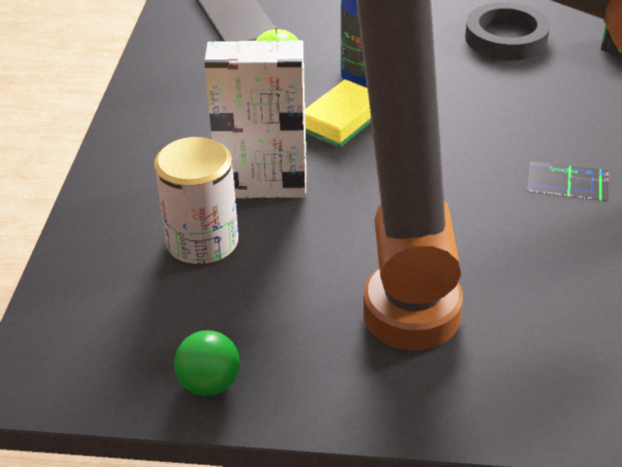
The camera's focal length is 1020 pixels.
- Which is further off, the sponge at <338, 114> or the can at <197, 199>?
= sponge
- The spot at pixel <240, 39> or the box at <259, 114>, which one's closer?
= box at <259, 114>
- Any idea how far the box at <259, 114> is from the sponge at <338, 114> (cm)? Number only.
= 16.5
- Can you estimate how far the can at <197, 199> is from the spot at pixel <237, 341> (cm)? Number only.
= 14.0
- Camera distance of the spot at pixel <237, 341> (cm)? Number only.
= 94.6
- Quick one: depth of the spot at pixel <325, 116> (cm)? Number only.
= 116.8
- For the spot at pixel <164, 222> and the spot at pixel <386, 274>, how much farther from the camera is the first (cm)? Number only.
= 13.2
- Tell me how far it is between the spot at pixel <240, 39> and the spot at pixel <386, 274>. Report lengths in cm. Number only.
= 56.5
